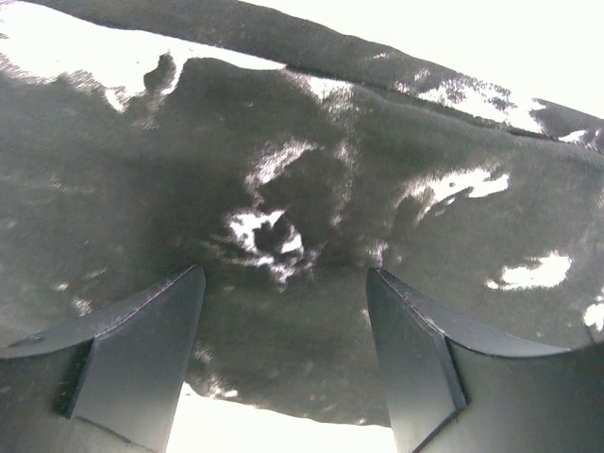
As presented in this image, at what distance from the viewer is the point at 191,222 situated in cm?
13.9

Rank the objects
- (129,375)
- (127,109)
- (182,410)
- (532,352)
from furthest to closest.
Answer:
(182,410) → (127,109) → (129,375) → (532,352)

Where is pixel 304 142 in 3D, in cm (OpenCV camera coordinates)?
(0.2, -3.2, 13.2)

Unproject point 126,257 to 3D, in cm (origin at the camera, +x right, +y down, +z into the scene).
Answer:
(-6.6, 1.0, 14.2)

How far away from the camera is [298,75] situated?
0.123 meters

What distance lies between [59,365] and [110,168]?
0.082m

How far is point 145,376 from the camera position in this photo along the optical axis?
3.80 inches

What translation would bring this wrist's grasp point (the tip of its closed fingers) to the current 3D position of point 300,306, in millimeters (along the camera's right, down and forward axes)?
(7, 16, 15)

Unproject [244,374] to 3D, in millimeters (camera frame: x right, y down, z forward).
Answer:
(-26, 68, 178)

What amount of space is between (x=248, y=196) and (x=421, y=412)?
0.089m

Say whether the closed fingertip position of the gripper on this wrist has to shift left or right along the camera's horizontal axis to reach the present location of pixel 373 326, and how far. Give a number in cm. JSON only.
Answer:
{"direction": "right", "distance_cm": 3.4}

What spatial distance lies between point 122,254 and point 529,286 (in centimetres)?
17.8

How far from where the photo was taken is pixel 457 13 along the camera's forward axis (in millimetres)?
122

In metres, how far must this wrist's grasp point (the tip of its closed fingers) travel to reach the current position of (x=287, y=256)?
0.007

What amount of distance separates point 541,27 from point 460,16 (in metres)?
0.032

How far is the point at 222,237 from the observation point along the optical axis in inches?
5.66

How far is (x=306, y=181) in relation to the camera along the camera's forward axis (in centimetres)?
13.8

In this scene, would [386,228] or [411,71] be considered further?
[386,228]

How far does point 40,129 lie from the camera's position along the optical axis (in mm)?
118

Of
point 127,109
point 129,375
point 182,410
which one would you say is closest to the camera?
point 129,375

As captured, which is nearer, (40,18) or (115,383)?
(115,383)

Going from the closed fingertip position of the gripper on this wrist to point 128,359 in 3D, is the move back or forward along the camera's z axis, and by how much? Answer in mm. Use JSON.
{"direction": "back", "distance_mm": 63}

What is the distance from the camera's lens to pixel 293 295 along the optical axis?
0.161 m

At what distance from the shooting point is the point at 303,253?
15.0cm

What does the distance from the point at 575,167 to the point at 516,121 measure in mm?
32

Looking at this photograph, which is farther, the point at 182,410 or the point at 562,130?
the point at 182,410

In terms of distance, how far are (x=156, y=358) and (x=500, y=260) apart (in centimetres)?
14.5
